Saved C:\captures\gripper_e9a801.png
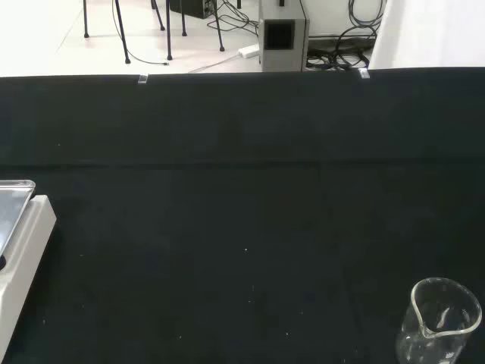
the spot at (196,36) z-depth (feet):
9.7
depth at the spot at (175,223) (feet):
2.3
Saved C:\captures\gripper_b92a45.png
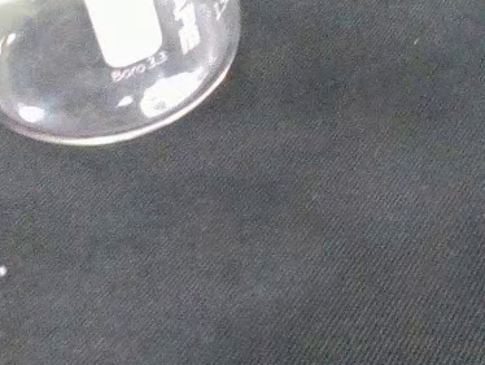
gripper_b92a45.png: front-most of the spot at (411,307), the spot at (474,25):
spot at (411,307)
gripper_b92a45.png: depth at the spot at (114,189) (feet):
0.5
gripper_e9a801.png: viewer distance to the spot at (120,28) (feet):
8.9
